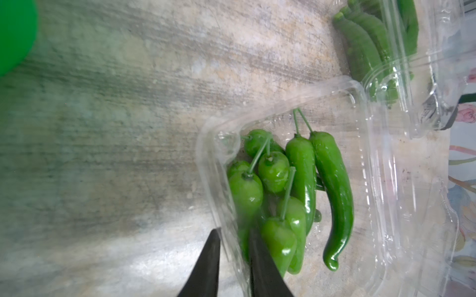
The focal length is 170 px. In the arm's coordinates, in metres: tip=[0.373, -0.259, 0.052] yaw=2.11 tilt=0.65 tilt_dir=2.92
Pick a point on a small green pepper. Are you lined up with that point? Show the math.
Small green pepper: at (273, 166)
Spot straight below the gripper: (211, 212)
Gap right in the image ≈ 0.033 m
Gap up in the image ≈ 0.036 m
Image right, in the arm's axes = (cos(yaw), sin(yaw)) = (cos(2.11), sin(2.11)) = (-0.513, 0.858)
Image up, in the arm's axes = (-sin(yaw), cos(yaw)) = (-0.858, -0.513)
Move = gap right × image right + gap up × image up = 0.033 × (-0.513, 0.858) + 0.036 × (-0.858, -0.513) = (-0.048, 0.010) m
New position = tip + move = (0.373, -0.259) + (-0.048, 0.010) = (0.325, -0.249) m
Distance to move = √((-0.048)² + 0.010²) = 0.049 m
Lined up (within 0.02 m)? 0.049 ≥ 0.02, so no
